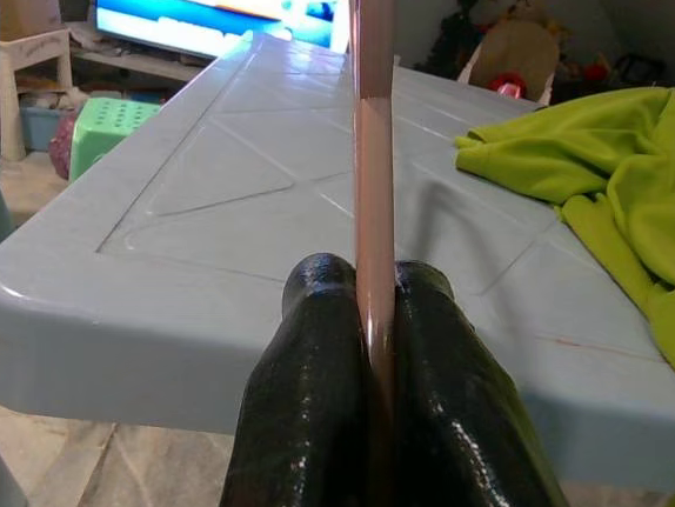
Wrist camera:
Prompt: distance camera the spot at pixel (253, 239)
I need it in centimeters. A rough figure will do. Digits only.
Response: 18

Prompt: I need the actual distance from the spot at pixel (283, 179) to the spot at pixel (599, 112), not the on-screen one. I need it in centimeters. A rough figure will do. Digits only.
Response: 27

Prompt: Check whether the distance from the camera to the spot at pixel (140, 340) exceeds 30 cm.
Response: No.

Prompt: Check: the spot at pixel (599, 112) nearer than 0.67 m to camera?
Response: Yes.

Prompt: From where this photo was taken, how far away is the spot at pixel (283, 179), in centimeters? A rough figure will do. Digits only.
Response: 24

